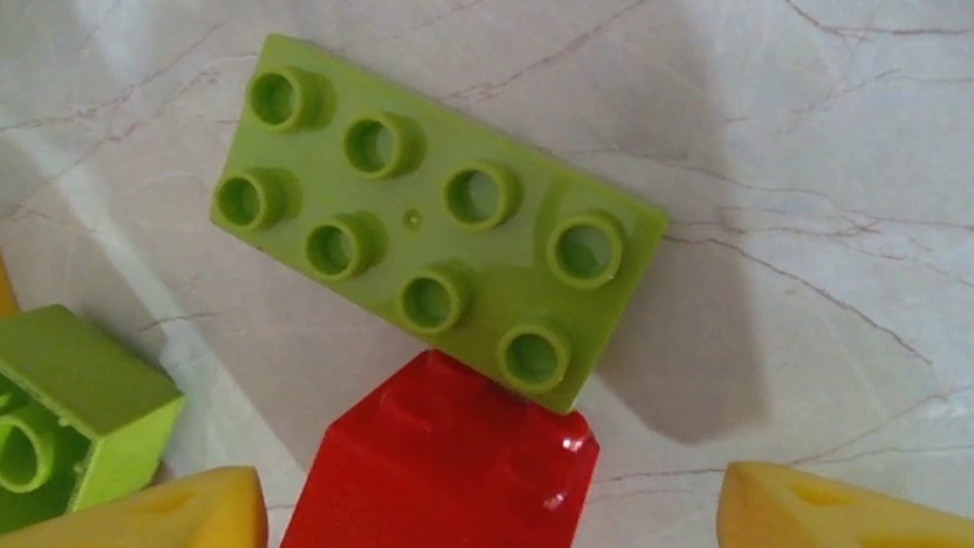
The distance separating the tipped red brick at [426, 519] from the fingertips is 1.5 cm.
